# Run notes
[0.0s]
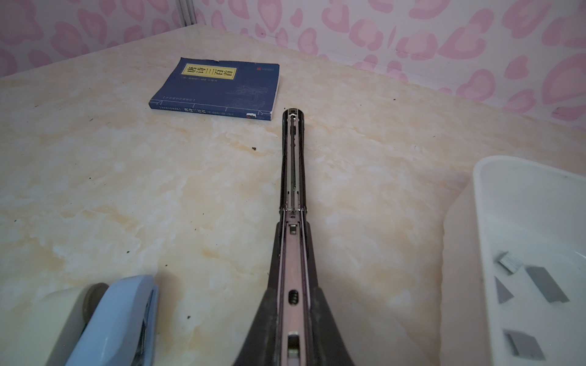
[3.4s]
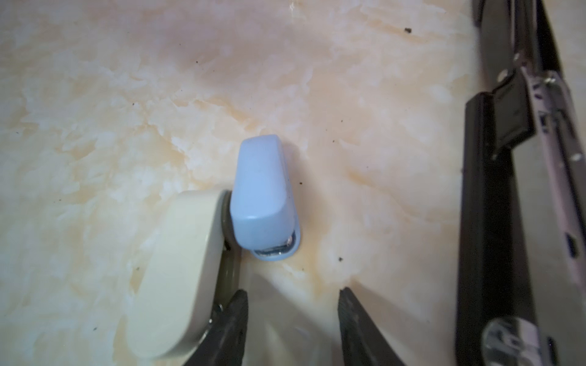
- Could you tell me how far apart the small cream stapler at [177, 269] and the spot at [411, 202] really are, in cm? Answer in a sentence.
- A straight line from the small cream stapler at [177, 269] to the spot at [411, 202] would be 11.7 cm long.
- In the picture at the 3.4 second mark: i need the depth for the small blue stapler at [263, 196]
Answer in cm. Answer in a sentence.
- The depth of the small blue stapler at [263, 196] is 8.3 cm.
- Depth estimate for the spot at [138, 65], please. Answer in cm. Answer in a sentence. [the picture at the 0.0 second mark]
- The depth of the spot at [138, 65] is 40.6 cm.
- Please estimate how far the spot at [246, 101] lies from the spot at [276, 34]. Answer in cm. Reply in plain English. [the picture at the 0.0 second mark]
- Straight-line distance, the spot at [246, 101] to the spot at [276, 34]: 34.0 cm.
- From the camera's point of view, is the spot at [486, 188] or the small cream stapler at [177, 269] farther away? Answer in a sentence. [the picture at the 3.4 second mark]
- Ranking the small cream stapler at [177, 269] and the spot at [486, 188] by depth, the farther comes out as the spot at [486, 188].
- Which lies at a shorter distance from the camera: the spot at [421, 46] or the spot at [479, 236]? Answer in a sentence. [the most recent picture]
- Of the spot at [421, 46] and the spot at [479, 236], the lower depth value goes to the spot at [479, 236].
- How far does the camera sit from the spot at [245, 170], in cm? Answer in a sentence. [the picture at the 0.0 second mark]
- The distance between the lens and the spot at [245, 170] is 24.5 cm.
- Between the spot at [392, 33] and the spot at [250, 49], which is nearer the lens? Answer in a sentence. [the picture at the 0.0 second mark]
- Measured from the camera, the closer of the spot at [250, 49] and the spot at [392, 33] is the spot at [392, 33].
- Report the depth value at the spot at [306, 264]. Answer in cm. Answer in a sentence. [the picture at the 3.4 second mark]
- The camera depth at the spot at [306, 264] is 10.7 cm.
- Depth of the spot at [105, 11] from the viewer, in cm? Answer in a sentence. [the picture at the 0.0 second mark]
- The z-distance from the camera to the spot at [105, 11] is 48.8 cm.
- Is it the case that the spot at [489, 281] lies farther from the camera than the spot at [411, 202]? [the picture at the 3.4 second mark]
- No
